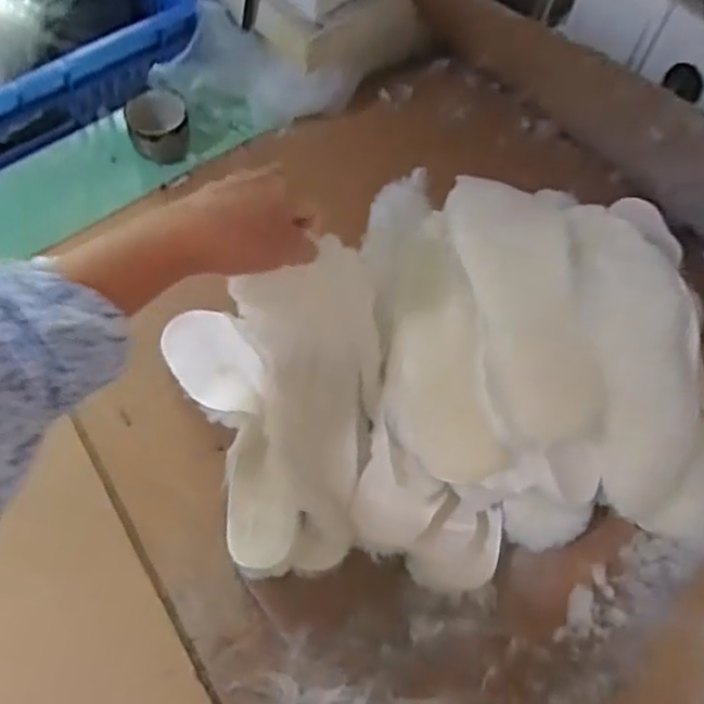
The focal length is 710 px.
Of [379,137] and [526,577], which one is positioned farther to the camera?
[379,137]

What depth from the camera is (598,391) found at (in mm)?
528

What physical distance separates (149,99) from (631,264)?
497mm

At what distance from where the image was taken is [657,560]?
21.64 inches

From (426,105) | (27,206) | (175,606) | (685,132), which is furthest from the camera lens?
(426,105)

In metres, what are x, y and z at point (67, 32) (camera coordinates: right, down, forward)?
(-0.315, -0.346, 0.801)

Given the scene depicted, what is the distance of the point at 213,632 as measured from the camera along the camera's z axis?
19.99 inches

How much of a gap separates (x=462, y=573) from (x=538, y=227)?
274 millimetres

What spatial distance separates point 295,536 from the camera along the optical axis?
523mm

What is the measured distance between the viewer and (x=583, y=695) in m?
0.479

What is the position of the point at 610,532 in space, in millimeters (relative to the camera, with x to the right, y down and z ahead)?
(204, 147, 572)

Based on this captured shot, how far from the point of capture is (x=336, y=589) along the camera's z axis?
529 millimetres

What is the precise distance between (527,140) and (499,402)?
15.81 inches

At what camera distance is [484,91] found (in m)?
0.853

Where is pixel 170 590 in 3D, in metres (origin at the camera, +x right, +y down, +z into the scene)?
(-0.142, 0.188, 0.524)

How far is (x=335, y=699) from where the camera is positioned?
1.598 feet

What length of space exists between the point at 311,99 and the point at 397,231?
25.9 centimetres

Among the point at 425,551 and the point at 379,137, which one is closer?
the point at 425,551

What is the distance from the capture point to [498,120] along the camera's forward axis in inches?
32.47

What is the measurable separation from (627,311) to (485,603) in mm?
240

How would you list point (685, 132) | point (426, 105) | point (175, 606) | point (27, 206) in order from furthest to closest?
point (426, 105) → point (27, 206) → point (685, 132) → point (175, 606)

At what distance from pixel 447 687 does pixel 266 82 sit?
602mm

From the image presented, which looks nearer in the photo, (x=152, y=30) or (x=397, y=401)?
(x=397, y=401)
